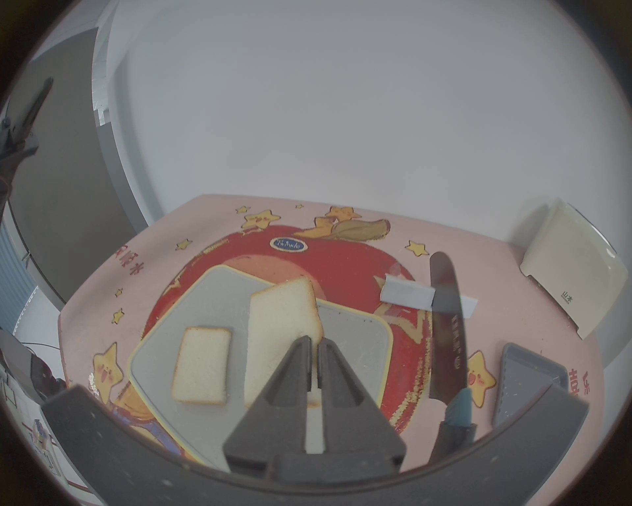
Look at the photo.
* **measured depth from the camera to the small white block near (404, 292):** 7.3 in
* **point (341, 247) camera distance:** 11.0 in
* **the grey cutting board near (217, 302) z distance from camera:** 7.8 in
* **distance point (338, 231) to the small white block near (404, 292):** 6.6 in
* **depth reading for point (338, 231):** 12.4 in
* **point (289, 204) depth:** 16.5 in
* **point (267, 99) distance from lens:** 11.3 in
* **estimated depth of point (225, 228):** 13.6 in
